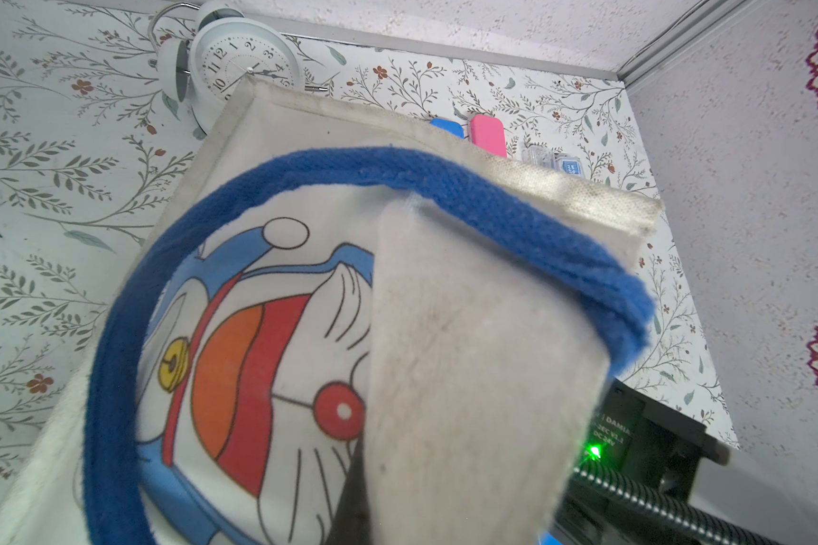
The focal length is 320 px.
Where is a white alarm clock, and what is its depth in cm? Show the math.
Pixel: (237, 47)
Opposite edges: (161, 81), (274, 30)
Size in the image = √((274 - 161)² + (81 - 30)²) = 124 px
True size ≈ 11.5 cm
Distance from the camera = focal length × true size / size in the image = 320 × 11.5 / 124 = 29.7 cm
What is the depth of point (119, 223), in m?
0.28
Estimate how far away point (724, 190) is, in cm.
53.2
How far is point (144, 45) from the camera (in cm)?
32.5
